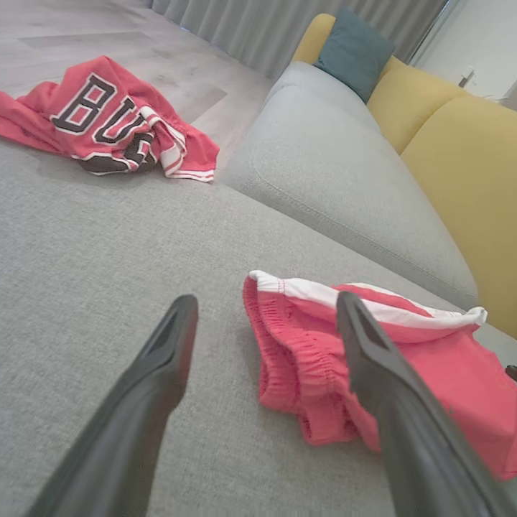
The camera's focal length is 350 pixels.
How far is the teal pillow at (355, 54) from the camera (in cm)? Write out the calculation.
Physical size ~ 43.0 cm
Opposite edges: (327, 40), (382, 69)
Size in the image = sqrt((382 - 327)**2 + (69 - 40)**2) = 62 px
Distance from the camera = focal length * physical size / size in the image = 350 * 43.0 / 62 = 242.7 cm
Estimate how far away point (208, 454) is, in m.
0.178
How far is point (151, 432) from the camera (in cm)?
7.2
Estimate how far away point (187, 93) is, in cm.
180.6
